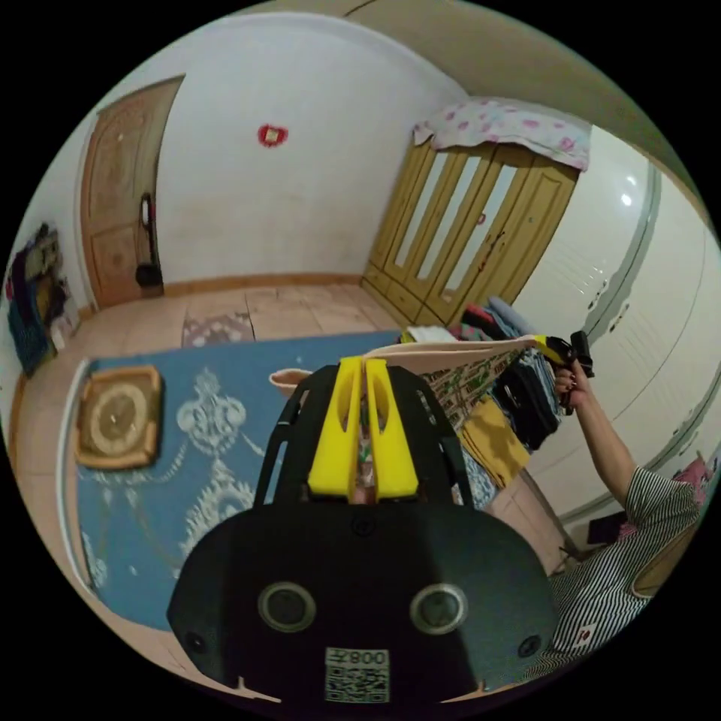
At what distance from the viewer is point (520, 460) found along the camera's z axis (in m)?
0.800

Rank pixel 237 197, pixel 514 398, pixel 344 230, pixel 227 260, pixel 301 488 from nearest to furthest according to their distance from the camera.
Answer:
pixel 301 488, pixel 514 398, pixel 237 197, pixel 227 260, pixel 344 230

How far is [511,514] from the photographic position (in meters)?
1.134

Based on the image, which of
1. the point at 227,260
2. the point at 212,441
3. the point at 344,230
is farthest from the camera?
the point at 344,230

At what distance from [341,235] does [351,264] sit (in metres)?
0.461

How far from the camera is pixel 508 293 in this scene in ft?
4.323

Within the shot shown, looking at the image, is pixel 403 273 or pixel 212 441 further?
pixel 403 273

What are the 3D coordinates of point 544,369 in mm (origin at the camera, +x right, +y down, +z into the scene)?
(993, 13, 907)

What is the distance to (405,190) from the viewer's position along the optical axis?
183.2 centimetres

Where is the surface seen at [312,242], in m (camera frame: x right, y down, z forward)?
(-0.565, -1.363, 2.061)

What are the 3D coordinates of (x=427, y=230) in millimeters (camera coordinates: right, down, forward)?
(651, -1372, 1824)

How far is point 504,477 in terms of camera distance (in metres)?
0.728

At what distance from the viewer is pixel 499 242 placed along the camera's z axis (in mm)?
1273

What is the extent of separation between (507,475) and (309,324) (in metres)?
1.816

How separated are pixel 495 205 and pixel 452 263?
26.32 inches

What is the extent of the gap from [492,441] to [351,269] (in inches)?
100.20

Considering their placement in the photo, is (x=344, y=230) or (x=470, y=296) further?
(x=344, y=230)

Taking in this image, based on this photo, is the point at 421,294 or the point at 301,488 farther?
the point at 421,294

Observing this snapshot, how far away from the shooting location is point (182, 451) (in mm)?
477

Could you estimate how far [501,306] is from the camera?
109.0cm

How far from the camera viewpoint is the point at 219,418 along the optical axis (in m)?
0.594

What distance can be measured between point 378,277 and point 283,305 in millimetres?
1287

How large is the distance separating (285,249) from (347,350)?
5.483 feet
